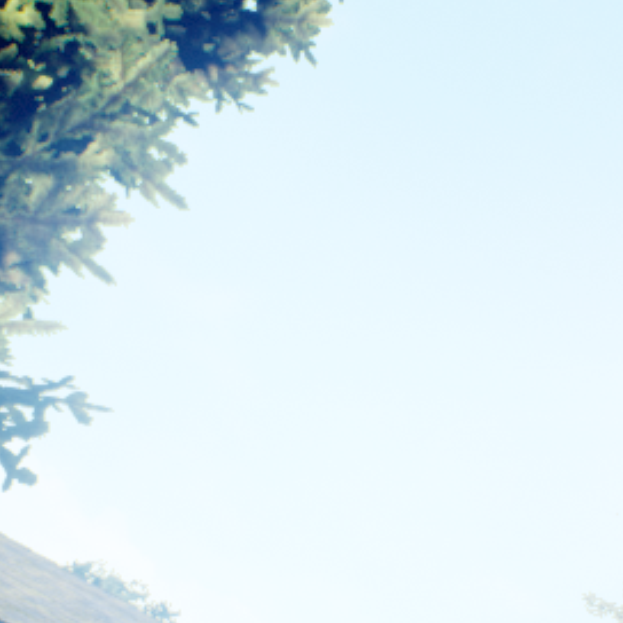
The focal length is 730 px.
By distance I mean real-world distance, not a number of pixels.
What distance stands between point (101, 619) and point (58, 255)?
5288mm

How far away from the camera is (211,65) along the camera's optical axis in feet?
40.3

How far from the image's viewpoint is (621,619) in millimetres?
24247

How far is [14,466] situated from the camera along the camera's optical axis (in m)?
7.46

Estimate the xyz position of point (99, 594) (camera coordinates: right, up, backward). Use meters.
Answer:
(-3.88, -5.22, -12.78)

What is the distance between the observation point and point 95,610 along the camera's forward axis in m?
10.7

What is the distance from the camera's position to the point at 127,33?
34.1 feet

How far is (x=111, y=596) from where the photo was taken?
1327 centimetres

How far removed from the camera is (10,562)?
443 inches

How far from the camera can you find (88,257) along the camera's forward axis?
9883mm

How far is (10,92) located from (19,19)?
733 mm

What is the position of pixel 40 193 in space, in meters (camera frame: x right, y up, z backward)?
(-2.88, 1.12, -8.52)

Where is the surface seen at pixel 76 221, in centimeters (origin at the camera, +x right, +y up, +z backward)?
(-253, 85, -857)

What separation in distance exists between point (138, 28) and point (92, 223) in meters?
3.07

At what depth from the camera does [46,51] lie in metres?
7.35
